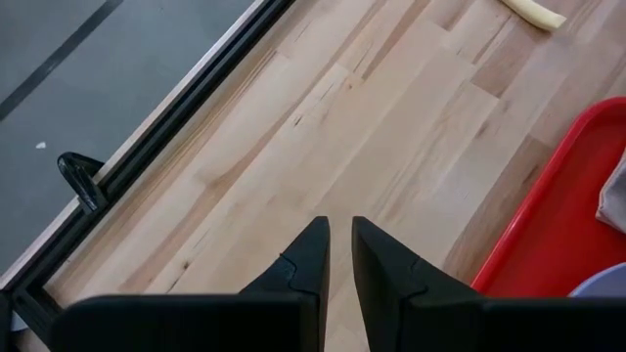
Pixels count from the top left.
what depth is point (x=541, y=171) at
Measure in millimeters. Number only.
325

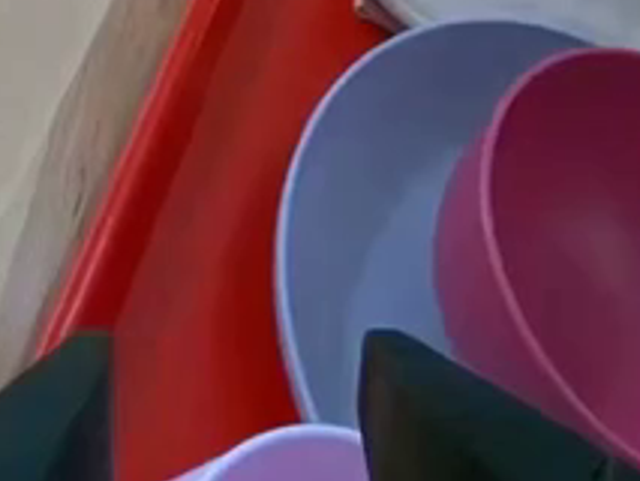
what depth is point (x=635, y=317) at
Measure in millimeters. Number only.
399

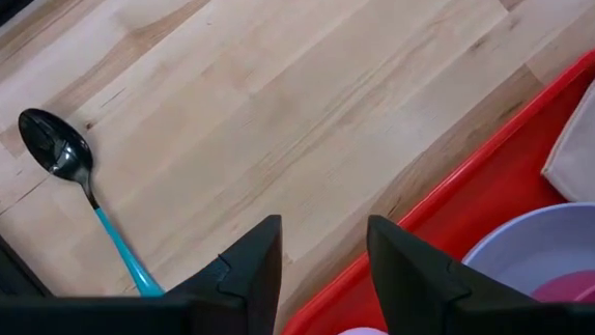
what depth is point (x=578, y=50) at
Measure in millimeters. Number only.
310

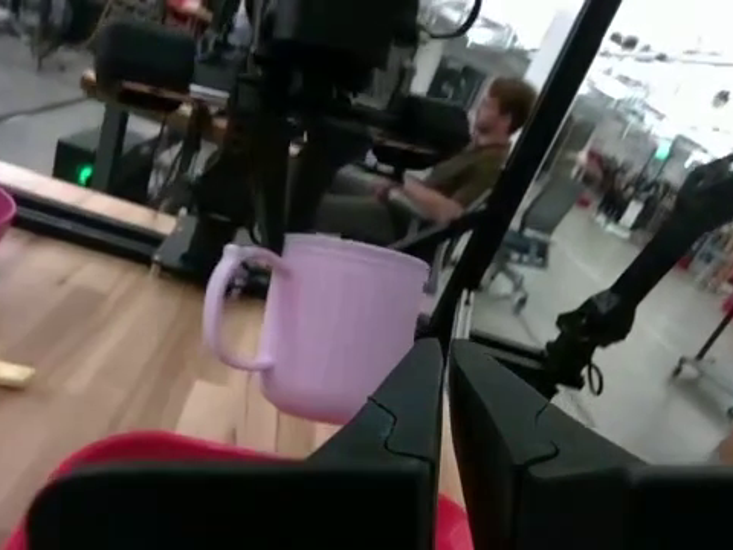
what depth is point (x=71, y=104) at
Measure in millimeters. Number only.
3885

